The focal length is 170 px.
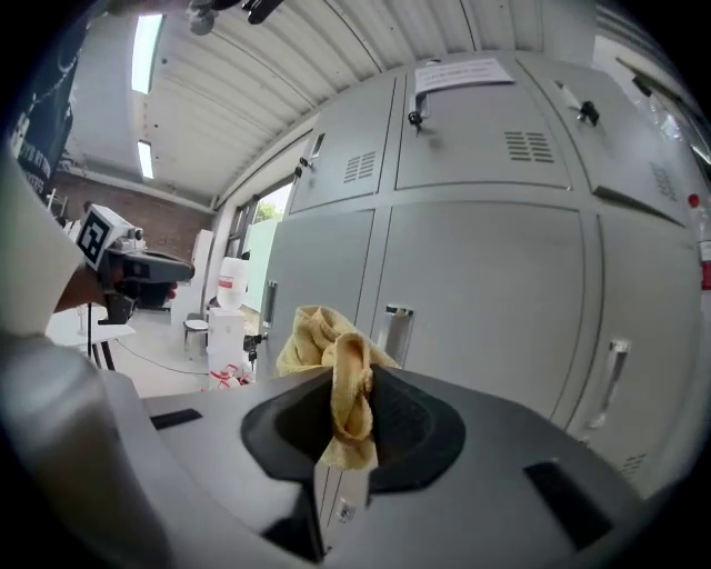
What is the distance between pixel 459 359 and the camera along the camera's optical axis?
0.554 feet

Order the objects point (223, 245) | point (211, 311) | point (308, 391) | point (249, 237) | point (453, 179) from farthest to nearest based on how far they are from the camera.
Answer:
point (223, 245) > point (249, 237) > point (211, 311) > point (453, 179) > point (308, 391)

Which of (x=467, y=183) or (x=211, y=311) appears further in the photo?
(x=211, y=311)

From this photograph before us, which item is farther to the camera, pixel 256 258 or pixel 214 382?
pixel 256 258

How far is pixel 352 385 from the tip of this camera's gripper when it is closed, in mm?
22

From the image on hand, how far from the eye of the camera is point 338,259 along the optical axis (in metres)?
0.29

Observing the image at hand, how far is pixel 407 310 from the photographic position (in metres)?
0.21

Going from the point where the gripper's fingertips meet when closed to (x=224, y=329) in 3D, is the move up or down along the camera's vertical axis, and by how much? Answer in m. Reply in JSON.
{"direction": "down", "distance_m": 0.377}

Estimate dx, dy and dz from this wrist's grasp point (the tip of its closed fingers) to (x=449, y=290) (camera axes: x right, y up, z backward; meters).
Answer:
(0.118, 0.044, -0.081)

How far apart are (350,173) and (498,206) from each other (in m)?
0.27

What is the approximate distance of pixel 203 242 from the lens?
2652mm

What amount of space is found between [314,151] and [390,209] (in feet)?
1.15

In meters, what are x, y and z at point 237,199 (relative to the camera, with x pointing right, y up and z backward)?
(-2.452, 1.703, -2.787)

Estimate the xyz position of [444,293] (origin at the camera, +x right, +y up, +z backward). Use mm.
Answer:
(106, -14, -190)

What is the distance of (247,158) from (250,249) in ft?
4.86

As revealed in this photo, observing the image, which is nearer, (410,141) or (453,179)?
(453,179)

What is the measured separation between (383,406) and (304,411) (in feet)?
0.14

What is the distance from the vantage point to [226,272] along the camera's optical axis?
1304mm

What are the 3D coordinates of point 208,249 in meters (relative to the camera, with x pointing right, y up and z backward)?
(-3.059, 0.685, -2.743)

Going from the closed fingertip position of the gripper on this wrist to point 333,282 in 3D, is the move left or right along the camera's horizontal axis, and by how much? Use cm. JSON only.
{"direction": "left", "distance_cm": 3.3}

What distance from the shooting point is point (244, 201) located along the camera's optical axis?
288.3 centimetres

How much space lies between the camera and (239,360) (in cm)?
142.5

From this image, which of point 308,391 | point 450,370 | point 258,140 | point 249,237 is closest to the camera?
point 308,391

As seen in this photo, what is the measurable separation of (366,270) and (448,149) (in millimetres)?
235

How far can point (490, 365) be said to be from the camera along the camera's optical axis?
5.84 inches

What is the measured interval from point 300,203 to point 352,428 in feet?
1.46

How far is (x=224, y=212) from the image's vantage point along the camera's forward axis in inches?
114.47
